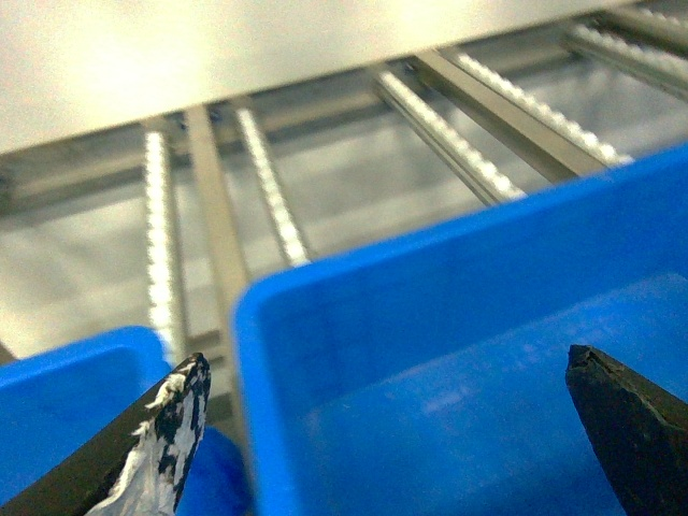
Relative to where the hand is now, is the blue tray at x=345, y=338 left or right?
Left
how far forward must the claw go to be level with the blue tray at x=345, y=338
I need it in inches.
6.7 inches
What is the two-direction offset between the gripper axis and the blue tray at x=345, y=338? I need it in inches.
Left 0.6 inches, down 5.1 inches
